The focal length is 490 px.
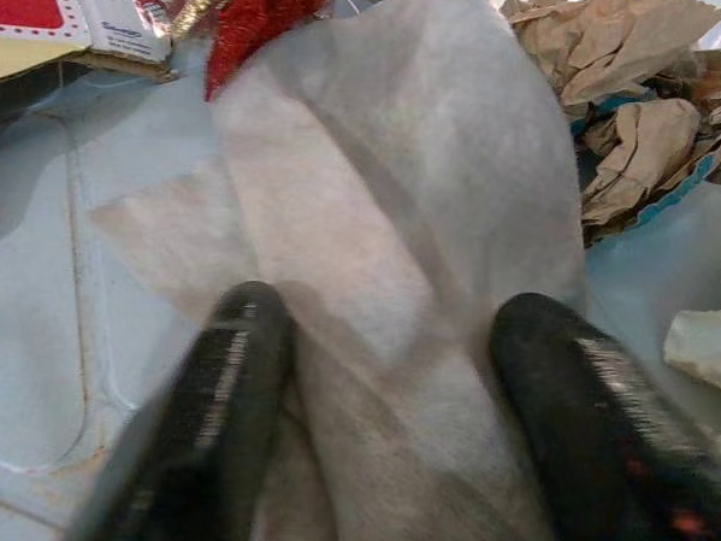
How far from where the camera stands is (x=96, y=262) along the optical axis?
11.2cm

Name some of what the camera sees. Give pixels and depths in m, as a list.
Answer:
- brown paper (632, 116): 0.130 m
- wipe (390, 163): 0.121 m

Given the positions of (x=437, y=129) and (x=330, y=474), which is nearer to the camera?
(x=330, y=474)

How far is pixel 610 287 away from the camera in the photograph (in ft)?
0.365

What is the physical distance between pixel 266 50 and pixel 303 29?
0.011m

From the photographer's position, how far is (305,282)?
0.317 ft

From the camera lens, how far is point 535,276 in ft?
0.366

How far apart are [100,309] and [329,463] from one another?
6.2 cm

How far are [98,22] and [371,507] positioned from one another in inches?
5.65

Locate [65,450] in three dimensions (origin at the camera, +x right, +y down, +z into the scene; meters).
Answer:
(-0.053, 0.032, 0.087)

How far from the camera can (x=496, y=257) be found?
0.117 m

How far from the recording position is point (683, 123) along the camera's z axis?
0.413 ft

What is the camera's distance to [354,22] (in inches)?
5.17

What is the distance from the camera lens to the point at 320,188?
110mm

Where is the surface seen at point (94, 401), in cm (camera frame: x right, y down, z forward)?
(-5.1, 2.5, 9.3)

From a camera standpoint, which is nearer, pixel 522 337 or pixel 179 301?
pixel 522 337

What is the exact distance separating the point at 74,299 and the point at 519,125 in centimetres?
10.8

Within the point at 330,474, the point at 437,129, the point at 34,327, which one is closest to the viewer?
the point at 330,474
